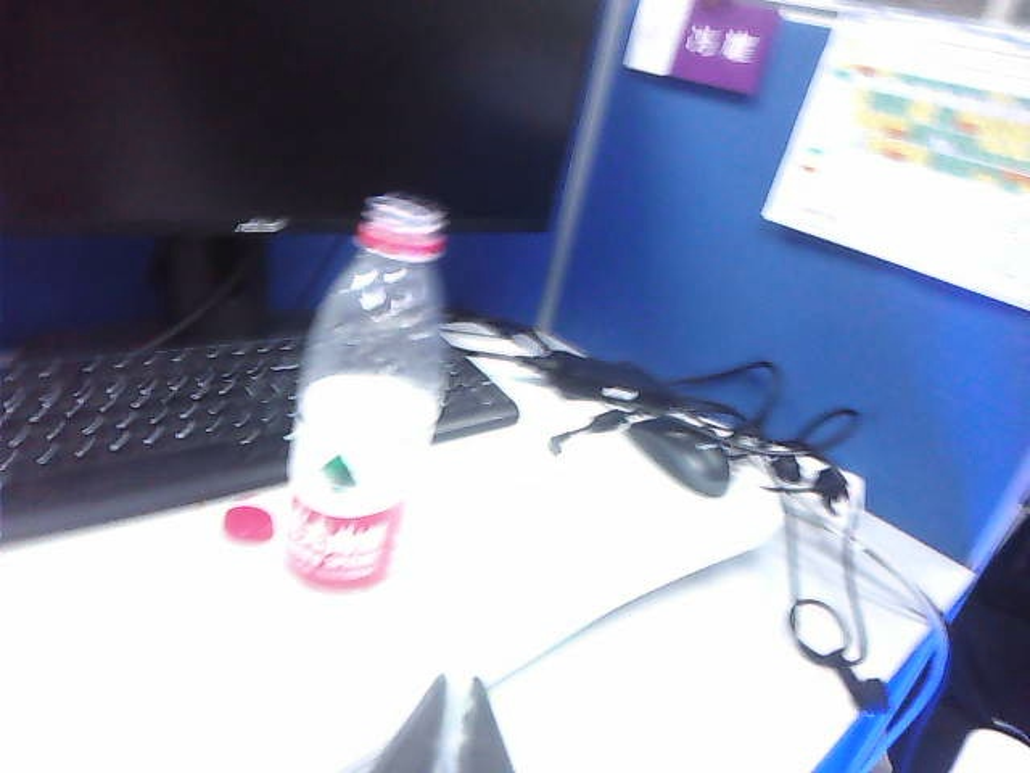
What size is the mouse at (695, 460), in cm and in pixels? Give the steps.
Real size ≈ 9.4 cm
Edge pixels: (642, 421), (727, 484)
Size in pixels = √((727 − 642)² + (484 − 421)²) = 106 px
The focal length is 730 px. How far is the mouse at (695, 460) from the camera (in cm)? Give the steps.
Distance = focal length × real size / size in pixels = 730 × 9.4 / 106 = 64.7 cm
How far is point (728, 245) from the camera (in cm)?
80.3
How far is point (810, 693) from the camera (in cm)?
47.4
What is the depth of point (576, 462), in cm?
59.5
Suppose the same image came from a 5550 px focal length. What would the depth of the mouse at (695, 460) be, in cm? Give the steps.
Distance = focal length × real size / size in pixels = 5550 × 9.4 / 106 = 492.2 cm
